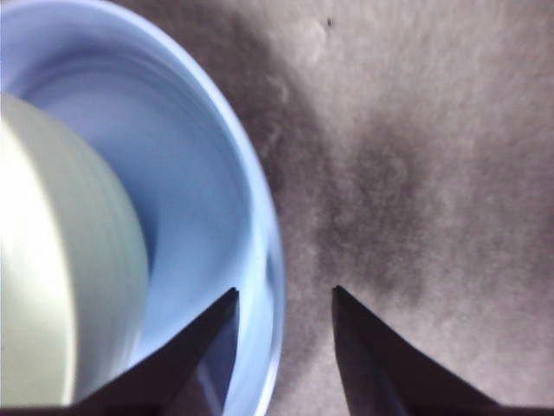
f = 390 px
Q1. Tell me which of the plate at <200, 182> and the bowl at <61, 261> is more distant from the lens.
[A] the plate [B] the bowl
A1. A

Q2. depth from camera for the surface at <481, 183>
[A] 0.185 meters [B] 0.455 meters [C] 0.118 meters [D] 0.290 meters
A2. C

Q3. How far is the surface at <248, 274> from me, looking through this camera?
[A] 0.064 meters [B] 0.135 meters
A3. B

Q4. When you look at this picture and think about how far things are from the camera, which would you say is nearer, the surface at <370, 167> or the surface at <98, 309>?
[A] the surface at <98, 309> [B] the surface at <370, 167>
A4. A

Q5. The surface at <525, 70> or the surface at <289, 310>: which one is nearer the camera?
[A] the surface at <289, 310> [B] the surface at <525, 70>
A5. B

